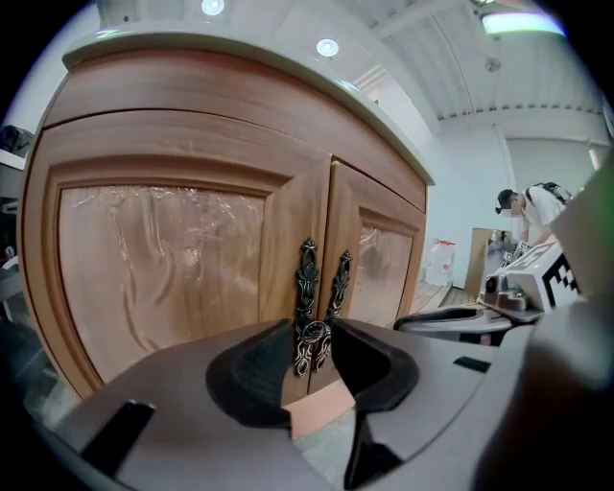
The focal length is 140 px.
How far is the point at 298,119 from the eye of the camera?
0.316 feet

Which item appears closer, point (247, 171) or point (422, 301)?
point (247, 171)

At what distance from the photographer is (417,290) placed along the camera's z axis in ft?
3.860

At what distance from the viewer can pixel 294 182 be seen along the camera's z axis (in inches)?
4.06

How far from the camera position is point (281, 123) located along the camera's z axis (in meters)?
0.089

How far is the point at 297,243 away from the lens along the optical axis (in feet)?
0.359

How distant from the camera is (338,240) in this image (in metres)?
0.122

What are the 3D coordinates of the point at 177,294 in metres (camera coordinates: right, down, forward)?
(-0.090, 0.033, 0.077)

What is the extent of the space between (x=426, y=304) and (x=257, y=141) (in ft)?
4.241

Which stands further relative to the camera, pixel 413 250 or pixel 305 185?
pixel 413 250

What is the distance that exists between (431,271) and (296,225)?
197.4cm

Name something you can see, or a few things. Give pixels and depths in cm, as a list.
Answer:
- dark ornate metal handles [307, 283]: 11.2 cm

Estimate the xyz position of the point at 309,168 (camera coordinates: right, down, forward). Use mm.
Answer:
(0, -62, 106)

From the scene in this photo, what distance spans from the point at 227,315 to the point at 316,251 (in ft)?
0.277

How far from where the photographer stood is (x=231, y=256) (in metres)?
0.094

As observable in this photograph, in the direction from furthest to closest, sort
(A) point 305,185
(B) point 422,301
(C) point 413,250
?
1. (B) point 422,301
2. (C) point 413,250
3. (A) point 305,185

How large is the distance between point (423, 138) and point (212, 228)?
3.473 m

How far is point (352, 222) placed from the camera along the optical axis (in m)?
0.128
